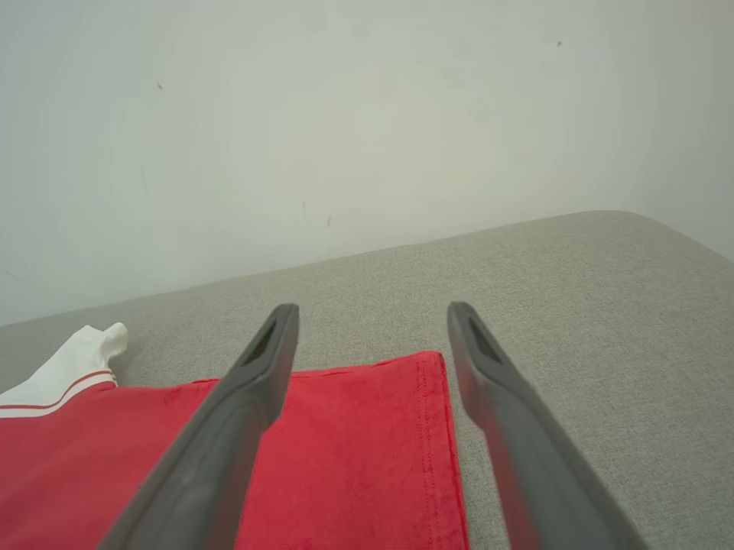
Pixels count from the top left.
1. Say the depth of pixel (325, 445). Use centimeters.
24.0 cm.
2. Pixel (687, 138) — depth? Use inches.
21.9 in.
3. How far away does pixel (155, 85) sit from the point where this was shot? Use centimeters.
51.4 cm.
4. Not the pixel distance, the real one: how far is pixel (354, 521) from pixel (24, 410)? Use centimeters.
30.5 cm.
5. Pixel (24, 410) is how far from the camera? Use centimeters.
31.6 cm.
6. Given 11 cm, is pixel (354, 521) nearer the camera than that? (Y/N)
N.
